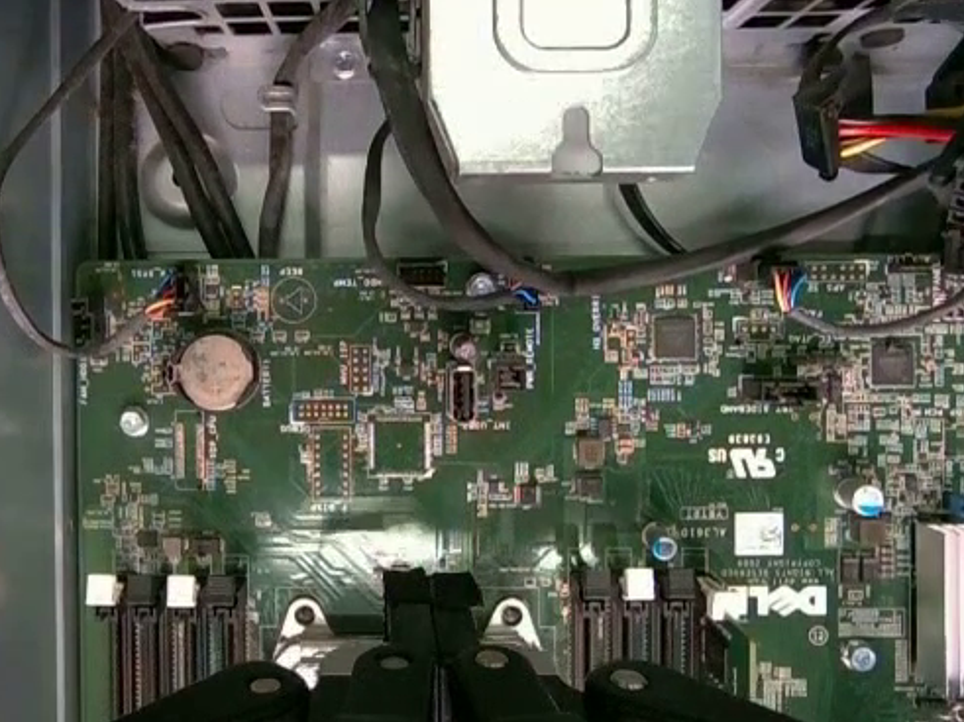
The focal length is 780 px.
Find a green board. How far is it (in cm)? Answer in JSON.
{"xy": [678, 409], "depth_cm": 20.8}
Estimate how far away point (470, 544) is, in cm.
20.9
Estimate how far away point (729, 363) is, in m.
0.207
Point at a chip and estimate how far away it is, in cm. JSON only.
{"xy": [678, 328], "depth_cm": 20.7}
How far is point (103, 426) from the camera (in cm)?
21.2
